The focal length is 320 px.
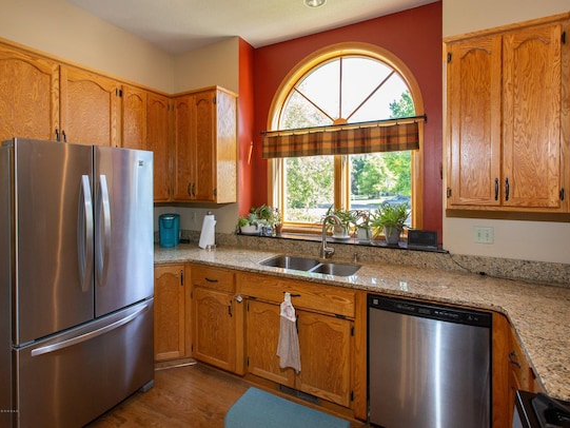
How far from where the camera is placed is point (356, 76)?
9.50ft

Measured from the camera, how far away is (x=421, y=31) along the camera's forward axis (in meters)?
2.52

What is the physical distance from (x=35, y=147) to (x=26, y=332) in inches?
38.2

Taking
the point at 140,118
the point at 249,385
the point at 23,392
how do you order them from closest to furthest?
the point at 23,392
the point at 249,385
the point at 140,118

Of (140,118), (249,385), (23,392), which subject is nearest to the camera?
(23,392)

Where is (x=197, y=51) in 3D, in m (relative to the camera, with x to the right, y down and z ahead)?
(-0.92, -1.72, 3.35)

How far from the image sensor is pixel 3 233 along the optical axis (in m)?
1.66

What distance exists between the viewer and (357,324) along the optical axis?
76.5 inches

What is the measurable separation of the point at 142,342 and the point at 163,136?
1.86 meters

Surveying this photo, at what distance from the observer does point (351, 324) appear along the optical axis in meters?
1.96

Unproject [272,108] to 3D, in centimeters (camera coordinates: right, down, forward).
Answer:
(-13, -108, 323)

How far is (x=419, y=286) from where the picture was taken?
1852 mm

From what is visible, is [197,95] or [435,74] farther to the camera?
[197,95]

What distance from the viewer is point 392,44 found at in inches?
105

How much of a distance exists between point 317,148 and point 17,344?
8.18ft

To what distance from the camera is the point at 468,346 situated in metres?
1.63

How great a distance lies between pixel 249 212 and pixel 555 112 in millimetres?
2506

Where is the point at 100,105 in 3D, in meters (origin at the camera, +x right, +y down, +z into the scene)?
(-1.45, -0.85, 2.50)

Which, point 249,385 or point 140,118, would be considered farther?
point 140,118

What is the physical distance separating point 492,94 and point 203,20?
2361 mm

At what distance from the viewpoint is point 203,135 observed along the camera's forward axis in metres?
2.97

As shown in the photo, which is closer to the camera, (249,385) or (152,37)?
(249,385)

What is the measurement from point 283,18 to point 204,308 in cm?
253
